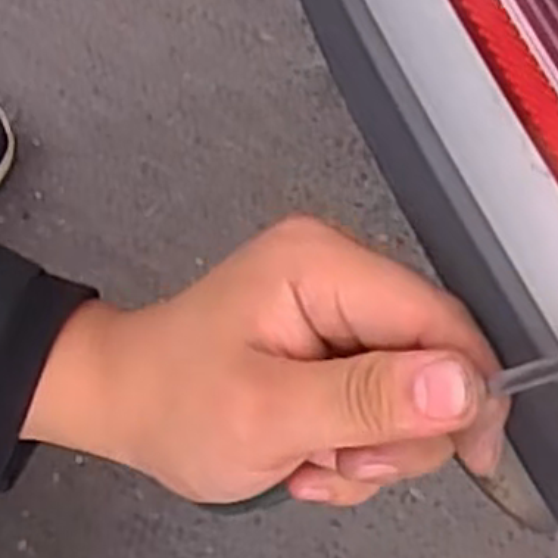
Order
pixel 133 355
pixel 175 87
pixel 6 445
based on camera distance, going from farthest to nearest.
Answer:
pixel 175 87 → pixel 6 445 → pixel 133 355

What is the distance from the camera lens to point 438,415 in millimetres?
270

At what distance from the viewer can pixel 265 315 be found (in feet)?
0.931

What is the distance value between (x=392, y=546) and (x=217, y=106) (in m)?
0.358

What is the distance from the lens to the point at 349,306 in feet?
0.930

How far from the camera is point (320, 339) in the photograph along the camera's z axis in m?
0.287

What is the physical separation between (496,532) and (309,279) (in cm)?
51.8

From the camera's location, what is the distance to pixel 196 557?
73.0 centimetres

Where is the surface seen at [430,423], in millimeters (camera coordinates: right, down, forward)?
(38, 37, 271)

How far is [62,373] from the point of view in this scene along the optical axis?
31.2 centimetres

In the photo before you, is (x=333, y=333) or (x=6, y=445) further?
(x=6, y=445)

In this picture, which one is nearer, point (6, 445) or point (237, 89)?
point (6, 445)

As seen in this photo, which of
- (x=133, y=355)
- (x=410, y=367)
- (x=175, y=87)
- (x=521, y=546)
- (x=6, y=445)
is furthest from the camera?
(x=175, y=87)

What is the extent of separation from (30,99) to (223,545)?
0.377m

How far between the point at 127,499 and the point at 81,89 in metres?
0.327

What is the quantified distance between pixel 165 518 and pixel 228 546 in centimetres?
4.8

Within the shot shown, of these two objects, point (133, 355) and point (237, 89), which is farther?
point (237, 89)

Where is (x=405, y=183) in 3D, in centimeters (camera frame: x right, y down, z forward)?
(3.7, -2.8, 30.9)

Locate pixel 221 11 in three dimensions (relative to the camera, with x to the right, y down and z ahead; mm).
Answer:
(-48, -223, 863)

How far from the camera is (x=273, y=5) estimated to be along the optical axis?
868 mm

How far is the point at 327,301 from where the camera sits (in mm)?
285

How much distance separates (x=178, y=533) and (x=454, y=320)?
0.502 meters

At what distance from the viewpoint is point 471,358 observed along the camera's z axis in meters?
0.272
